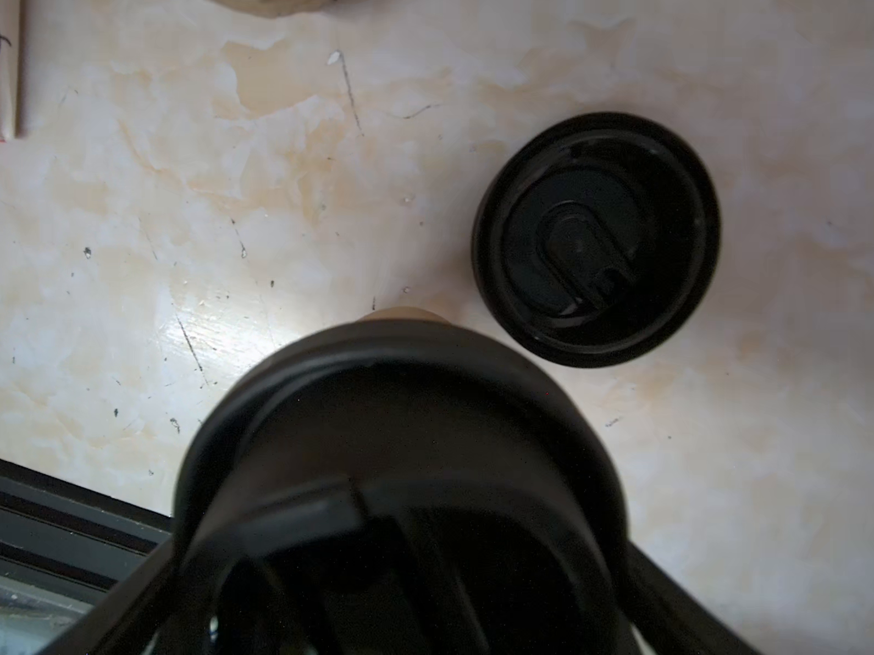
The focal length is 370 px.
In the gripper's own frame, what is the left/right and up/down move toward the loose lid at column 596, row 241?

right: 8 centimetres; up: 4 centimetres

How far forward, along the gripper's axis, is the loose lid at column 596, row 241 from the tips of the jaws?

9 centimetres

